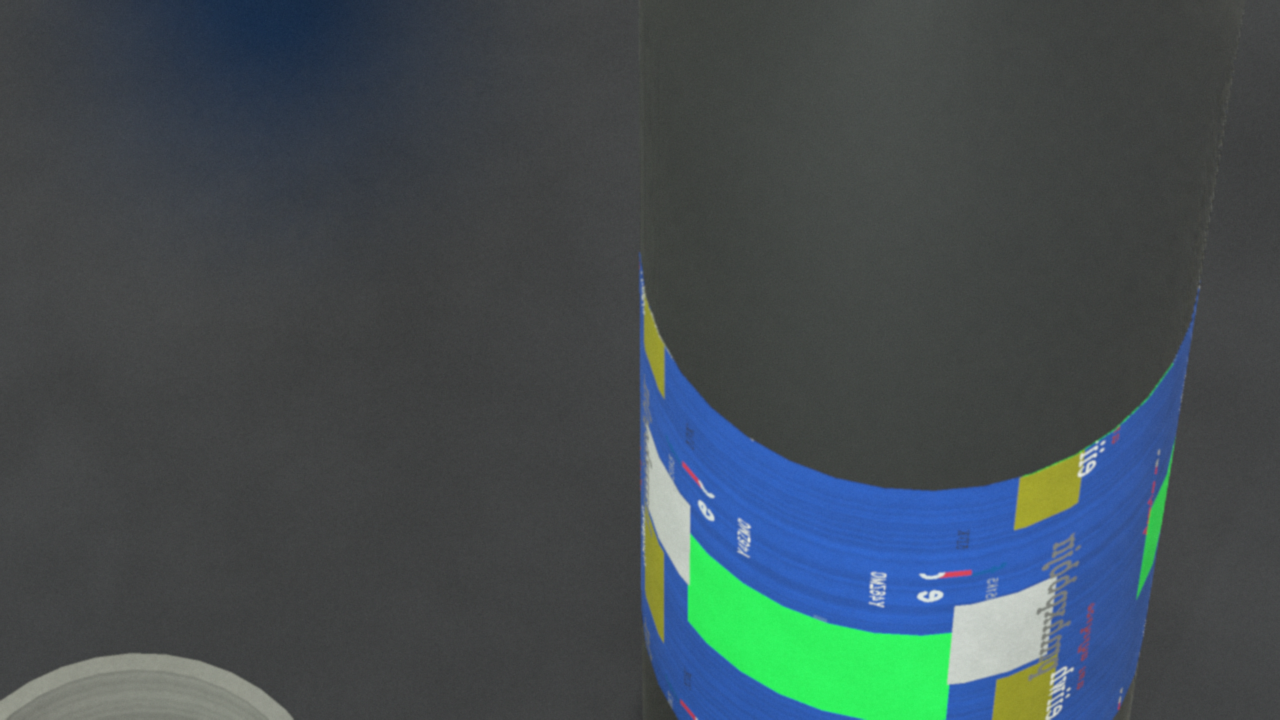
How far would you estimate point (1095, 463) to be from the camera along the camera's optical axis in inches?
32.61

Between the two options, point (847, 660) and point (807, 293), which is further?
point (847, 660)

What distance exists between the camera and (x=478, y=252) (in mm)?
1025

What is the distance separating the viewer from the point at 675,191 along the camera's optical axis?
78.9 cm

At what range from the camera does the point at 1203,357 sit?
3.321 ft

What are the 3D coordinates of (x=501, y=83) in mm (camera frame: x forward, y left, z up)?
(1045, 27, 54)

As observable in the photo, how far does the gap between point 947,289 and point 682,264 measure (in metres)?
0.05

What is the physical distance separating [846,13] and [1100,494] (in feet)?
0.42

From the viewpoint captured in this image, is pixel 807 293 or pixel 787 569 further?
pixel 787 569

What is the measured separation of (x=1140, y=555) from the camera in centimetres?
87.9

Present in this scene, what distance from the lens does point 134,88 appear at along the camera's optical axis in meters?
1.04

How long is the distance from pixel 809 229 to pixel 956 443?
5.8 cm

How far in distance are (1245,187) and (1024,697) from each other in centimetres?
18.0

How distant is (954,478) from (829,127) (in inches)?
3.39

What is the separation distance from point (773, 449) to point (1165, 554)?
187 millimetres

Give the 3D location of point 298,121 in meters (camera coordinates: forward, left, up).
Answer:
(1.041, 0.066, 0.046)

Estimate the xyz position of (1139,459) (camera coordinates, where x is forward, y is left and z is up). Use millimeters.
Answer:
(842, -79, -16)

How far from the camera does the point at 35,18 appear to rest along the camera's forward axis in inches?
41.49

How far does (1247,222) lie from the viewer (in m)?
1.03

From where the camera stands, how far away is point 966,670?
2.851ft

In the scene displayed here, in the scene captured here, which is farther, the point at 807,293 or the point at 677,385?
the point at 677,385
